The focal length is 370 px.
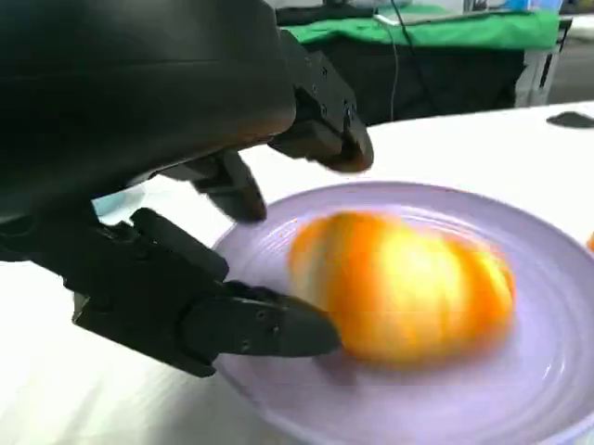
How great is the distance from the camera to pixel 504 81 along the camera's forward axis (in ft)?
2.590

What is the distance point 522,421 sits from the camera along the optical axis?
0.453 feet

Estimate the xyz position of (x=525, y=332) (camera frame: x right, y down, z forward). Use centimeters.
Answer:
(10.8, 5.3, 17.5)

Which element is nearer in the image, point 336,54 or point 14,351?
point 14,351

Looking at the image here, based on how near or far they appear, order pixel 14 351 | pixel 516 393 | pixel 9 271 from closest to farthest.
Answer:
pixel 516 393 → pixel 14 351 → pixel 9 271

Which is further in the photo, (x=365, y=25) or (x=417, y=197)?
(x=365, y=25)

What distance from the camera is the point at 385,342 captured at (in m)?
0.150

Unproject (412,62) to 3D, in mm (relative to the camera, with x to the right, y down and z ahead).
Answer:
(231, -339, 758)

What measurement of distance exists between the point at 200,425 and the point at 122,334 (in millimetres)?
87

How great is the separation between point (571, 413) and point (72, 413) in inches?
7.96

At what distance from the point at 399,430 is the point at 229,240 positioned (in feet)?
0.444

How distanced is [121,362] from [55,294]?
0.289 feet

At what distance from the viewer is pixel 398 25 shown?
73.1 centimetres

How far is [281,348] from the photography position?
0.116 meters

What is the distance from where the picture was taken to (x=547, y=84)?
31.63 inches

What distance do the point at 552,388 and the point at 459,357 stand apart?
3.6 centimetres

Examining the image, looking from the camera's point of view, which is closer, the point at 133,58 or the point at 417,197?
the point at 133,58

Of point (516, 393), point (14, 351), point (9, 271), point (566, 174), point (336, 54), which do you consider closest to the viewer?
point (516, 393)

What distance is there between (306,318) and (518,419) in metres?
0.096

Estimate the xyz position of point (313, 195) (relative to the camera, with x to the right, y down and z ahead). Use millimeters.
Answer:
(8, -21, 262)

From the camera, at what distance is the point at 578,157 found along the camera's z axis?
367mm

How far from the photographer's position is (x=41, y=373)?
179mm

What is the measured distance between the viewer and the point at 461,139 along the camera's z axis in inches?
16.96
